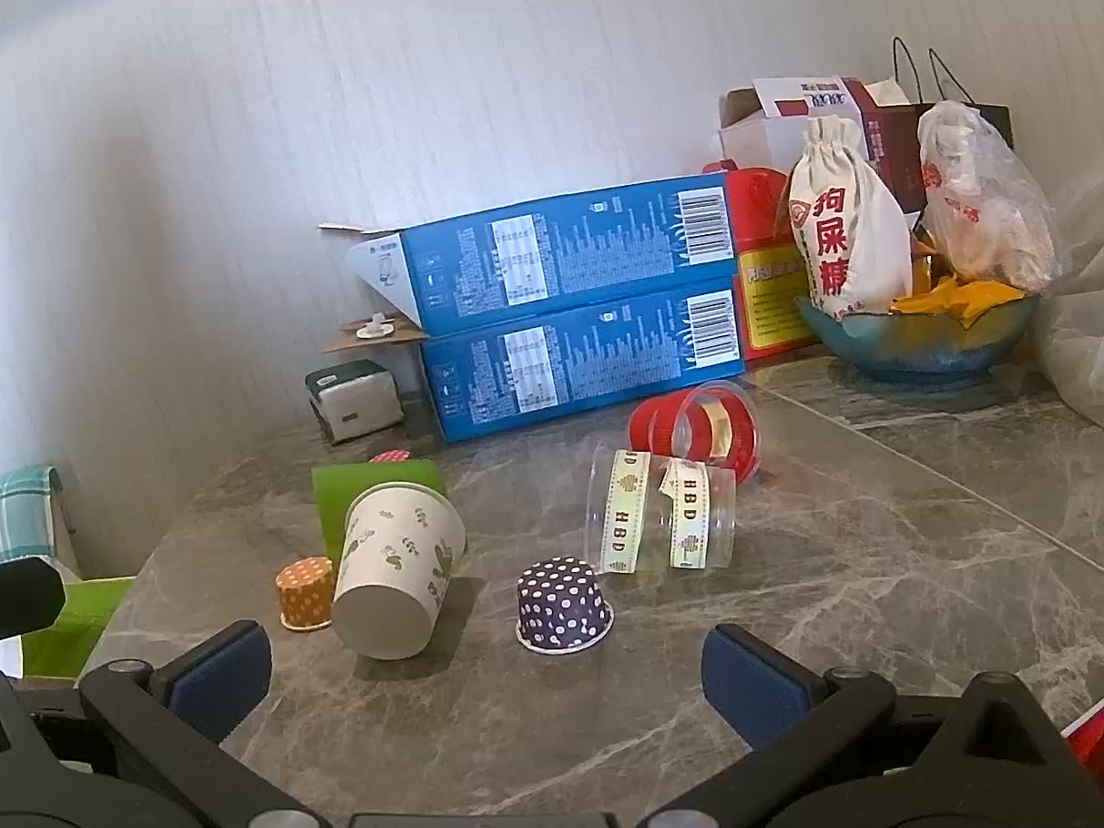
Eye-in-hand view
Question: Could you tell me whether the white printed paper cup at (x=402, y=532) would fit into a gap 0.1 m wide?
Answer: Yes.

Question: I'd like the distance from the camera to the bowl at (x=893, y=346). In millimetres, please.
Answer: Approximately 482 mm.

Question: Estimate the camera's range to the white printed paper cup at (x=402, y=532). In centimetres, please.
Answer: Approximately 36 cm.

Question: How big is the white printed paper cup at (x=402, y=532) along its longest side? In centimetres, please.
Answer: Approximately 10 cm.

